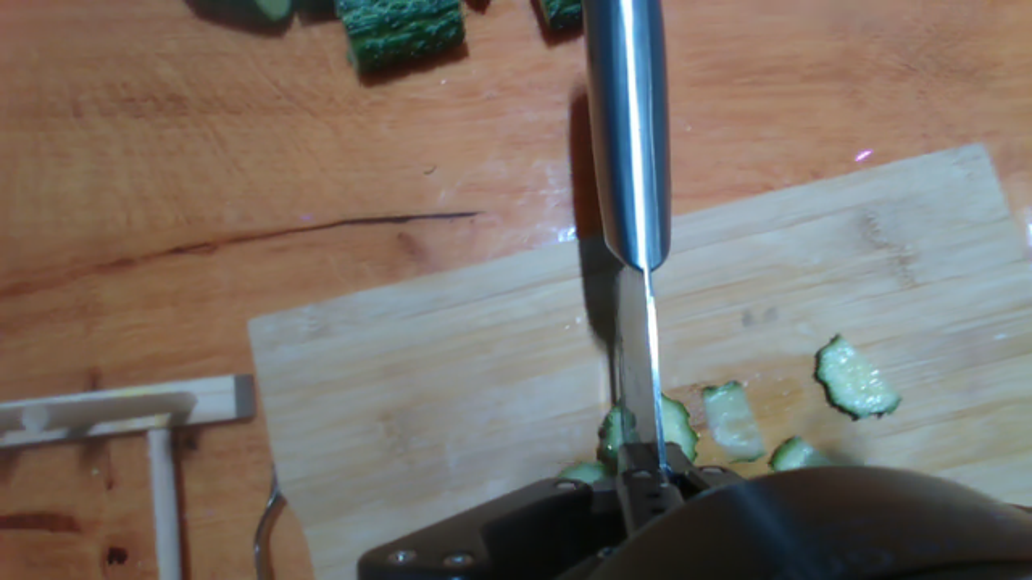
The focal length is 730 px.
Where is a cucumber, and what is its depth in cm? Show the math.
Position in the image: (861, 393)
Opposite edges: (819, 352), (882, 414)
Size in pixels = √((882 − 819)² + (414 − 352)²) = 88 px
Real size ≈ 3.4 cm
Distance from the camera = focal length × real size ÷ size in pixels = 730 × 3.4 ÷ 88 = 28.2 cm
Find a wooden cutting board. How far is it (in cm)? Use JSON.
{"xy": [436, 376], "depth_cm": 31.4}
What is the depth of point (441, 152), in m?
0.344
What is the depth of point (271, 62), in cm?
35.4
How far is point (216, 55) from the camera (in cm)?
35.5
